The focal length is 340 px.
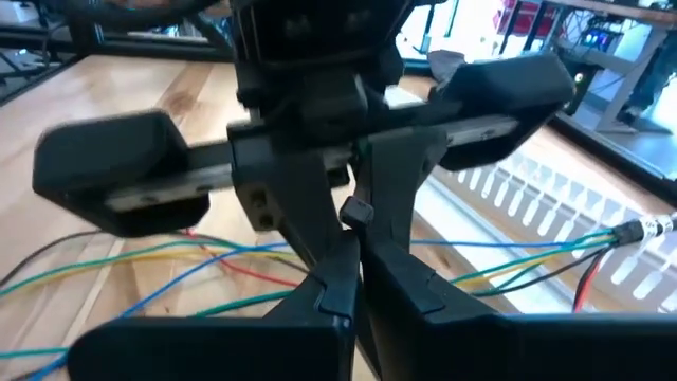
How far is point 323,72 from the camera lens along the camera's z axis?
12.8 cm

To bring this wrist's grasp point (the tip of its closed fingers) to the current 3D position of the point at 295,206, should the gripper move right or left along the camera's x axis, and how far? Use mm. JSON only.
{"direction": "left", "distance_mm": 26}

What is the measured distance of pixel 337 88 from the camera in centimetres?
12.4

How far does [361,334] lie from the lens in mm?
108

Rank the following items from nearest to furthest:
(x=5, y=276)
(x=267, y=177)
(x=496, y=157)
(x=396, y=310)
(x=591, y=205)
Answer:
(x=396, y=310), (x=267, y=177), (x=496, y=157), (x=5, y=276), (x=591, y=205)

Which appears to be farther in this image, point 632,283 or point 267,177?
point 632,283

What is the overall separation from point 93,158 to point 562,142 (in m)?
0.564

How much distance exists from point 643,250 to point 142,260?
0.335m

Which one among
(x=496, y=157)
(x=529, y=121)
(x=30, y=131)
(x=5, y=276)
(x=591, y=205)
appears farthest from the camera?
(x=30, y=131)

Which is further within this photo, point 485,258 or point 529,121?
point 485,258

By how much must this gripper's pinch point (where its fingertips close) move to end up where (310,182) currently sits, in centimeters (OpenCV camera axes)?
(-2.1, -1.9, 1.2)

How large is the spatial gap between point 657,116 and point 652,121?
0.055m

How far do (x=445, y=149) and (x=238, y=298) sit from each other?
0.153 metres

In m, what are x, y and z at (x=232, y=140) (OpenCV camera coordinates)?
(-0.041, -0.017, 0.130)

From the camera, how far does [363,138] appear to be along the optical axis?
0.132 metres

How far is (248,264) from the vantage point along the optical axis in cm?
23.2

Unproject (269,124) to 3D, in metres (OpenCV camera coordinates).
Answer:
(-0.026, -0.023, 0.128)

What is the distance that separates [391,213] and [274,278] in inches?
5.26

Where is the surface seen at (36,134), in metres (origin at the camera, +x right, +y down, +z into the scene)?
(-0.306, -0.050, 0.340)

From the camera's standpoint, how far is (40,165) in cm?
10.5

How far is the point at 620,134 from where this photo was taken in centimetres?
246.9

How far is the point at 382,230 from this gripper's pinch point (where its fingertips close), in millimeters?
7

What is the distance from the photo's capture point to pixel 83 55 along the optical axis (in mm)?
590

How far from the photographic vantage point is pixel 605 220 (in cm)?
24.2

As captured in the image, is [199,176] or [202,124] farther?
[202,124]

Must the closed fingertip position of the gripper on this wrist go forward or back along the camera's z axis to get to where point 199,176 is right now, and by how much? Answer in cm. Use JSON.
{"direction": "forward", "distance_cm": 2.4}

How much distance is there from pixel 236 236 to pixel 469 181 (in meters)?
0.213
